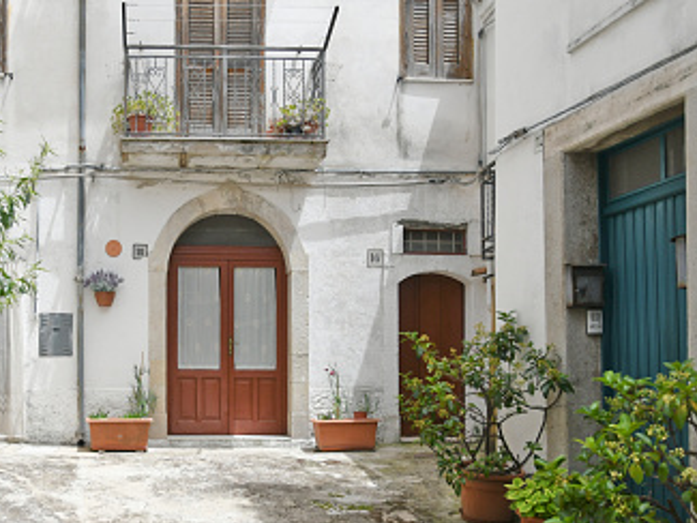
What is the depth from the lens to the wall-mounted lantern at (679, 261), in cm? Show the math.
Opposite edges: (678, 234), (684, 289)
Real size across the view ≈ 31.0 cm
Apparent size = √((684 - 678)² + (289 - 234)²) = 55 px
Focal length ≈ 740 px
Depth = focal length × real size / apparent size = 740 × 31.0 / 55 = 417.1 cm
